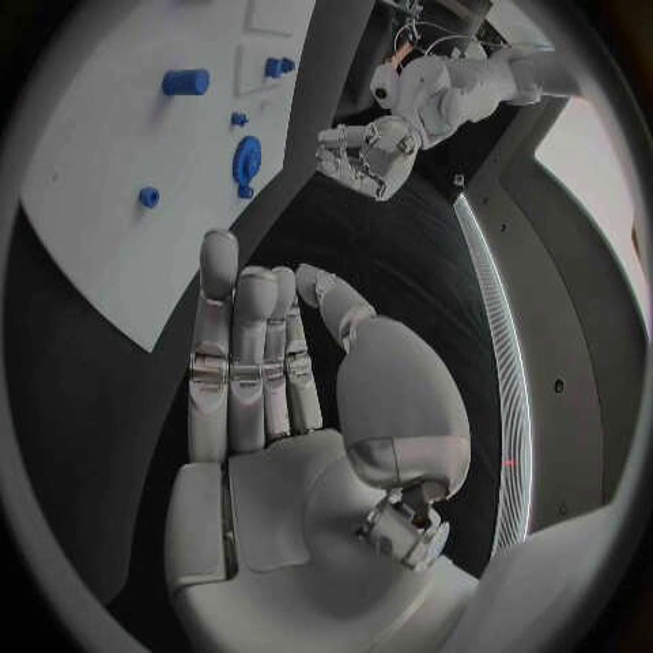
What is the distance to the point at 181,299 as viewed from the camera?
0.226 m

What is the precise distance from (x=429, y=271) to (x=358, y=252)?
0.657 metres

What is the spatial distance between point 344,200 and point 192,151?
148.7 centimetres

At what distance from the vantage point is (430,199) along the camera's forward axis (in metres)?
2.103

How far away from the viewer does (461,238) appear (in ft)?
6.275

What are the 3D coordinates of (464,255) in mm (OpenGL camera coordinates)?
(1712, 674, -1728)

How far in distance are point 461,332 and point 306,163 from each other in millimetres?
1378

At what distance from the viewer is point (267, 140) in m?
0.248

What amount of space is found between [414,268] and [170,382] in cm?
147.2

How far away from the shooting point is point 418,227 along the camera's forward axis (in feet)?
5.167

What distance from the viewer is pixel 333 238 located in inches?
45.57

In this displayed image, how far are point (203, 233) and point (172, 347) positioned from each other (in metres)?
0.155

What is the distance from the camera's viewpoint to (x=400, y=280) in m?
1.163

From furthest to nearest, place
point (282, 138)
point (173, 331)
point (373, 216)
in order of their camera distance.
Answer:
point (373, 216), point (282, 138), point (173, 331)

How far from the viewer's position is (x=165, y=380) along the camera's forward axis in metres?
0.236

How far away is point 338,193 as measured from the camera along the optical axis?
1.401 metres

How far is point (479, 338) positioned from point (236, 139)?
1.818 meters

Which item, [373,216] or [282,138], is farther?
[373,216]

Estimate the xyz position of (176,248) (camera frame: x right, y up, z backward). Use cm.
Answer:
(-16.9, 7.2, -16.6)

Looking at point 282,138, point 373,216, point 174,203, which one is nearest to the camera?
point 174,203

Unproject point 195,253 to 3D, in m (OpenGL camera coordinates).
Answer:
(-0.172, 0.079, -0.208)

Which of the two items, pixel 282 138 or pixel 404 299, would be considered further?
pixel 404 299
